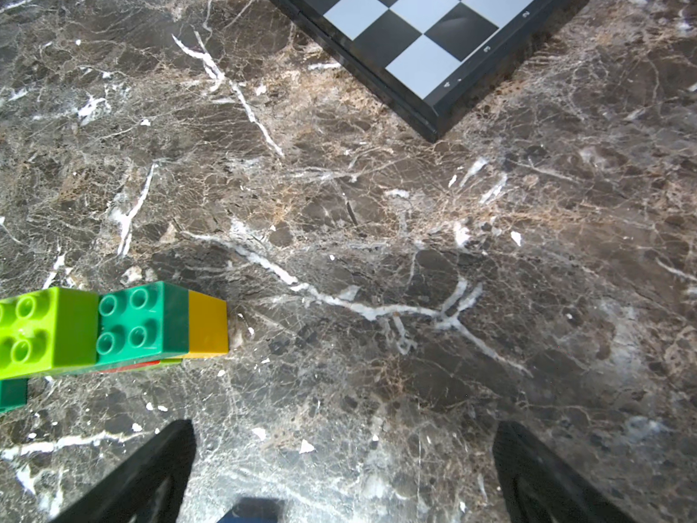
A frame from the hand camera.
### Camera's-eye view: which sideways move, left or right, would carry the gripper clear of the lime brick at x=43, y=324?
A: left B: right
B

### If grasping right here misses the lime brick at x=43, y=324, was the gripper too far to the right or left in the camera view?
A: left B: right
B

